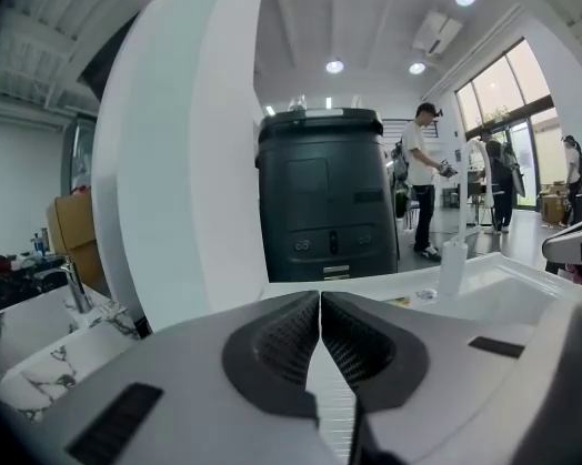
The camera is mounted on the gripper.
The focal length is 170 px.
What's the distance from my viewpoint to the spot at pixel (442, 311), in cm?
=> 25.9 centimeters
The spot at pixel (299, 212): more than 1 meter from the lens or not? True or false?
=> false
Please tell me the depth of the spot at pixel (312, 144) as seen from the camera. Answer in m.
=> 0.540 meters
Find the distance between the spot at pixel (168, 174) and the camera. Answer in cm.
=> 21.3 centimeters
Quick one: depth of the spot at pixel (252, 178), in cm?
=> 40.7 centimeters
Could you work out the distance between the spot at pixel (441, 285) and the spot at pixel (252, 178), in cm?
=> 52.0 centimeters
